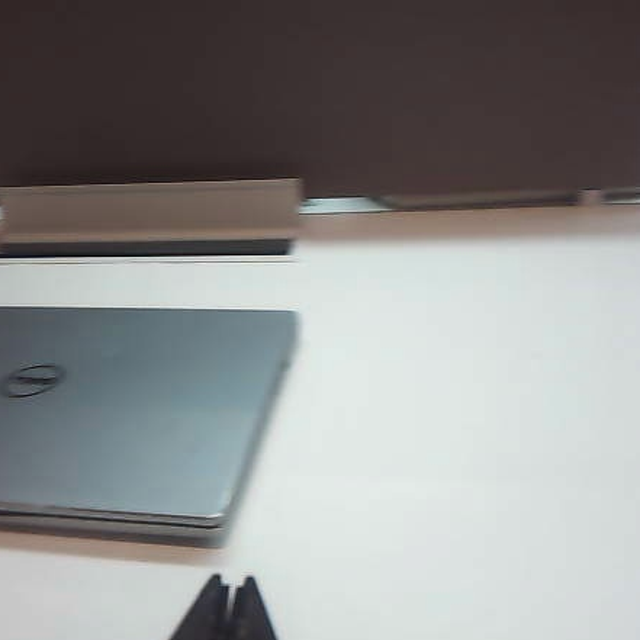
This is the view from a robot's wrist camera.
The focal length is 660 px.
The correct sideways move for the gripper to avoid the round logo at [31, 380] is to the right.
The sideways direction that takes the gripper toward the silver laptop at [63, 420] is left.
